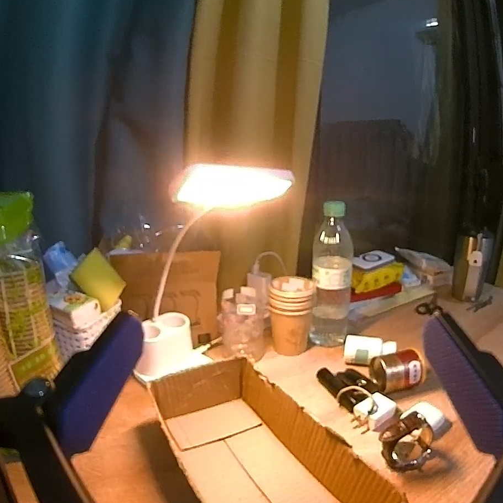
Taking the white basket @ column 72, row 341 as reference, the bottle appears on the right side in the photo.
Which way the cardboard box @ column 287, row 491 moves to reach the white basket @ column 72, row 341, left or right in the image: left.
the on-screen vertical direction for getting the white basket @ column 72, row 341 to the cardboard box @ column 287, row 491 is down
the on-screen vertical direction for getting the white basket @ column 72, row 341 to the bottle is up
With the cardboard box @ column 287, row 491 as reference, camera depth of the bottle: farther.
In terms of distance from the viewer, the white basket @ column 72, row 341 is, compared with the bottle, closer.
